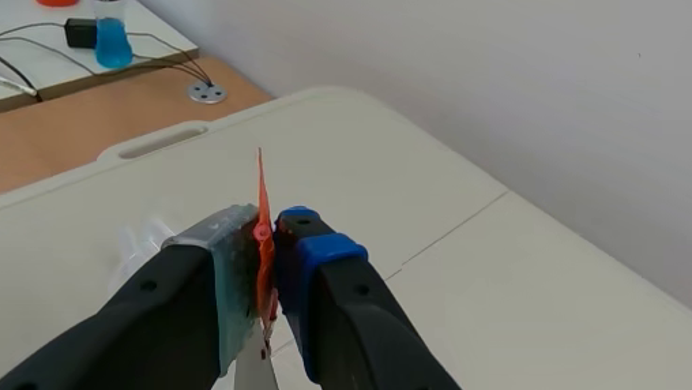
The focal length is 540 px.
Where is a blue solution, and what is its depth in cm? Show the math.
Pixel: (113, 53)
Edges: (113, 18), (113, 67)
Size in the image = 67 - 18 = 49 px
Real size ≈ 9.2 cm
Depth = focal length × real size / size in the image = 540 × 9.2 / 49 = 101.4 cm
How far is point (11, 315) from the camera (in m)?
0.395
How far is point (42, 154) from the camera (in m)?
0.851
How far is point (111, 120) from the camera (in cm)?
93.9
